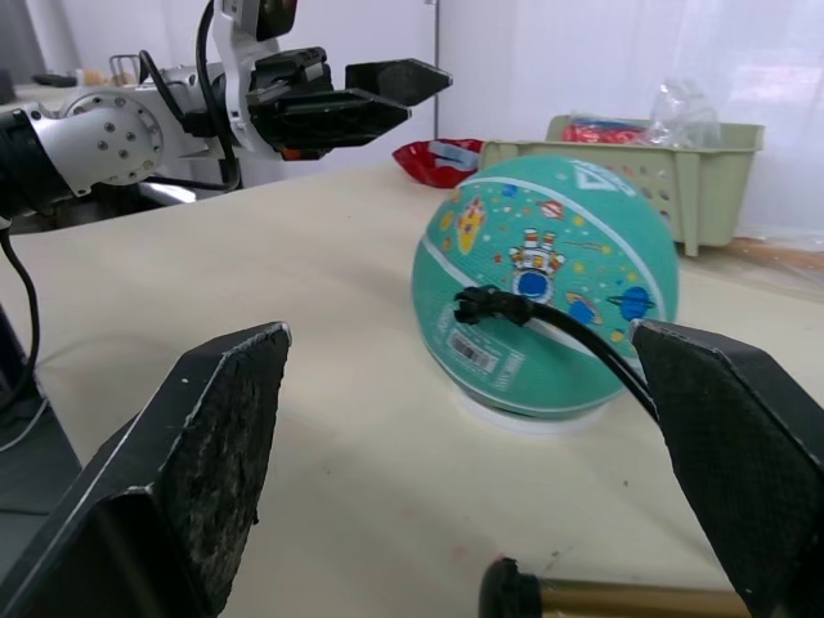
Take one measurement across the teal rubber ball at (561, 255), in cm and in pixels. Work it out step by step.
Physical size ≈ 16.2 cm
Edge pixels: (464, 389), (619, 178)
Size in pixels = √((619 − 464)² + (389 − 178)²) = 262 px
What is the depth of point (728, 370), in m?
0.072
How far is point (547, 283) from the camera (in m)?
0.268
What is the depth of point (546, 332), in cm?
26.9
